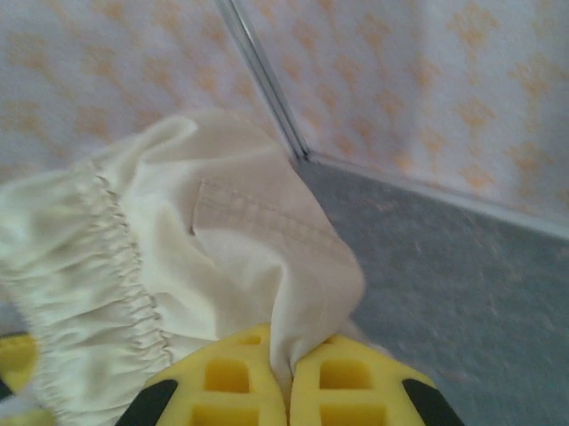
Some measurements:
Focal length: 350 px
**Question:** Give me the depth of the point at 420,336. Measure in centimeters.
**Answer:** 47.1 centimeters.

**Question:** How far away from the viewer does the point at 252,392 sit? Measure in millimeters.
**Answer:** 61 millimeters.

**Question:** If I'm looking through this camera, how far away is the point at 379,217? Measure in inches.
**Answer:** 25.0 inches.

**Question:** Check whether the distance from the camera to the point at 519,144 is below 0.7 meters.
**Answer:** Yes.

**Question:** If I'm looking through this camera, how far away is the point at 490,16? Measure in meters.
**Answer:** 0.383 meters.

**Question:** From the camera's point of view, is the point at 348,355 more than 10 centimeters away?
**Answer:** No.

